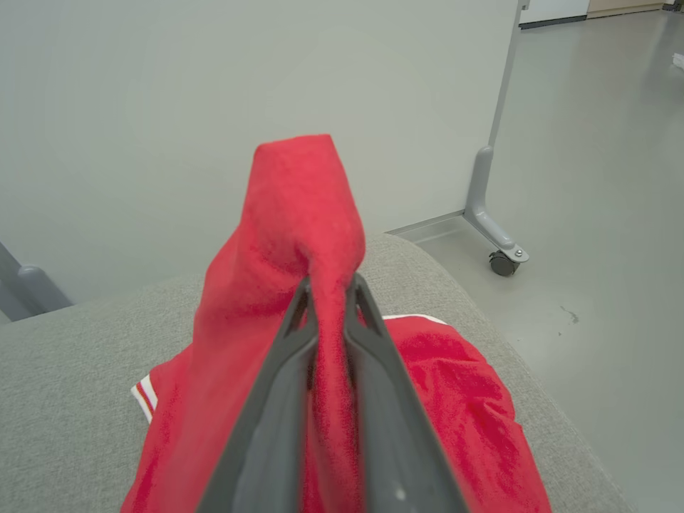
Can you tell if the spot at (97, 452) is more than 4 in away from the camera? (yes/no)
Yes
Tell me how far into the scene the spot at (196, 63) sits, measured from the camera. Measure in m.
0.509 m
